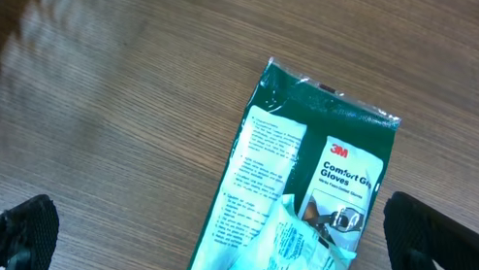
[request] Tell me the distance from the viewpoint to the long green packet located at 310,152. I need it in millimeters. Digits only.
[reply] 268
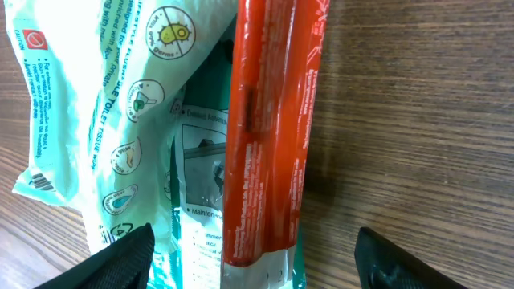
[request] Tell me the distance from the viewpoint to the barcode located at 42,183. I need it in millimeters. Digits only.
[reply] 97
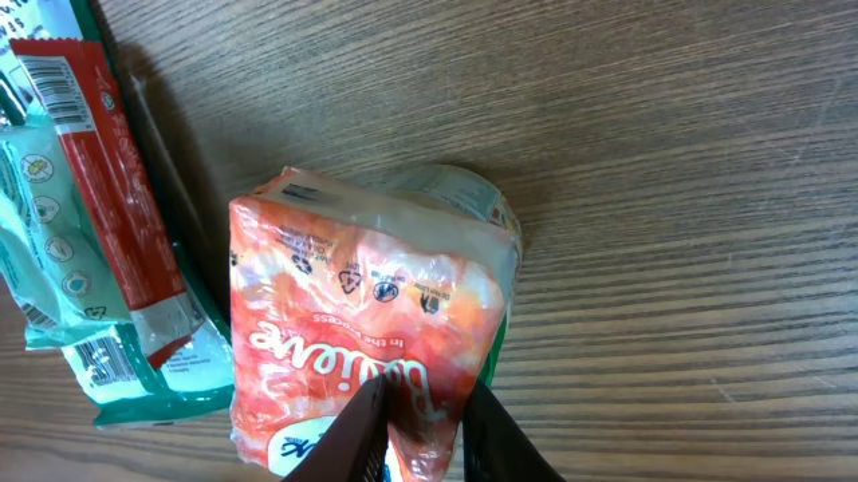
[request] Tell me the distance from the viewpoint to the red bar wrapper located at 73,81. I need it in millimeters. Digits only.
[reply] 184
